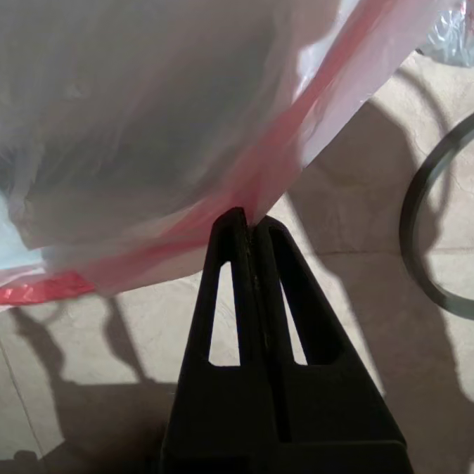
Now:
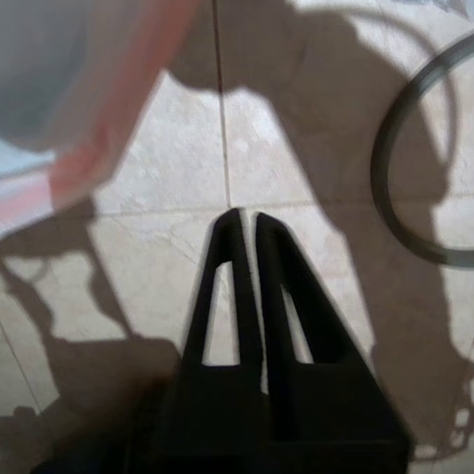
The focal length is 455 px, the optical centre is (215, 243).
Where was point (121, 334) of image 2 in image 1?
[133, 378]
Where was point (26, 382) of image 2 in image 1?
[30, 425]
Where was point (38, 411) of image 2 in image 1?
[40, 456]
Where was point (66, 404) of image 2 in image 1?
[70, 448]
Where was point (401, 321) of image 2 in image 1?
[421, 371]
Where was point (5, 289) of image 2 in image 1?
[16, 330]
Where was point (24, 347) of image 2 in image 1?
[32, 390]
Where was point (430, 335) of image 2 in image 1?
[449, 386]
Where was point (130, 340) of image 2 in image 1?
[142, 385]
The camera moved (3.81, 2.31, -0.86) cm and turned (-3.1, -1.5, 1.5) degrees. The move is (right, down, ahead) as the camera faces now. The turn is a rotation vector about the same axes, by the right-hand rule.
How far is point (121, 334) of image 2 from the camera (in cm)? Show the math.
Same point in image 1: (133, 378)
Lens distortion: small
Corrected for the turn = (133, 378) rotated by (3.1, 1.5, -1.5) degrees = (150, 353)
Shift in x = 150 - 121 = 29 px
Pixels from centre = 150 - 215 = -65 px
Depth = (focal length * move right - pixels from centre * move ahead) / shift = (455 * 3.81 - (-65) * (-0.86)) / 29 = (1733.55 - 55.9) / 29 = 1677.65 / 29 = 57.9 cm
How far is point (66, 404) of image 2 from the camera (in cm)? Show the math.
Same point in image 1: (70, 448)
Lens distortion: small
Corrected for the turn = (70, 448) rotated by (3.1, 1.5, -1.5) degrees = (91, 421)
Shift in x = 91 - 66 = 25 px
Pixels from centre = 91 - 215 = -124 px
Depth = (focal length * move right - pixels from centre * move ahead) / shift = (455 * 3.81 - (-124) * (-0.86)) / 25 = (1733.55 - 106.64) / 25 = 1626.91 / 25 = 65.1 cm
